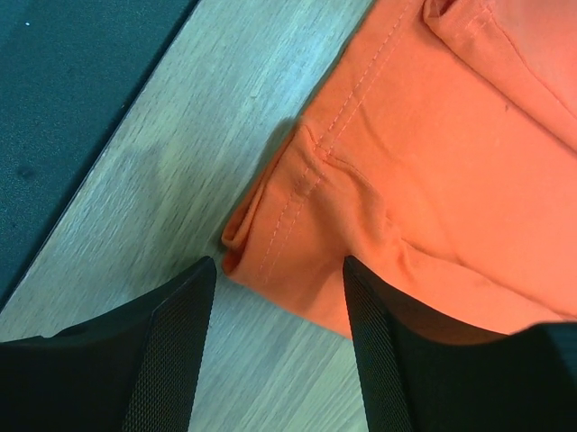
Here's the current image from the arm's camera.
[request] Pixel (170, 67) and pixel (207, 203): distance in cm?
[reply] 5
[request] I'd like the distance from the camera to pixel (550, 312). (Unit: cm)
[reply] 23
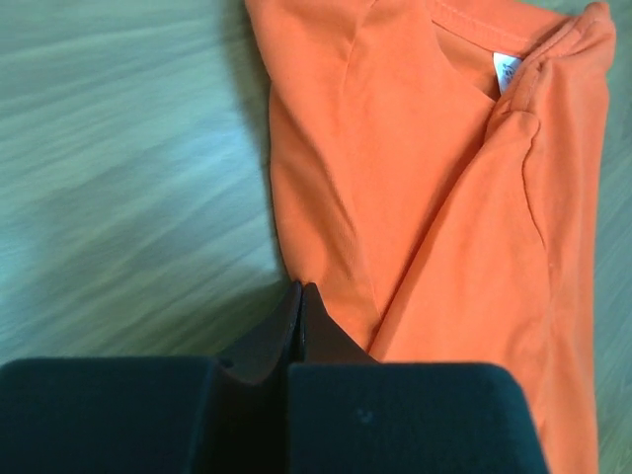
[request] Pixel (319, 269) and pixel (109, 46): distance in cm?
[reply] 10
[request] I'd like the distance from the camera to pixel (109, 46). (Unit: cm)
[reply] 11
